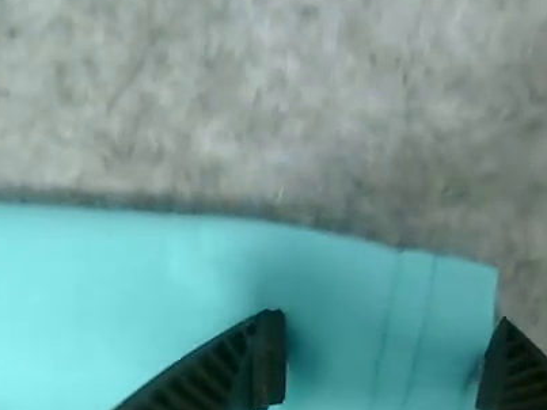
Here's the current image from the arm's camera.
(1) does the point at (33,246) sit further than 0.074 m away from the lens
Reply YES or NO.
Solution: YES
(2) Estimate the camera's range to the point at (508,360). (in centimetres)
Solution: 10.7 cm
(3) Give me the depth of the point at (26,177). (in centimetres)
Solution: 12.4 cm
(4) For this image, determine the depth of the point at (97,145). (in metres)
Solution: 0.122 m
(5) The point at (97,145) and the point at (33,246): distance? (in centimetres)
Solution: 2.4 cm
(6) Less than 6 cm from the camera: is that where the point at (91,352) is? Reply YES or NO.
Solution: NO
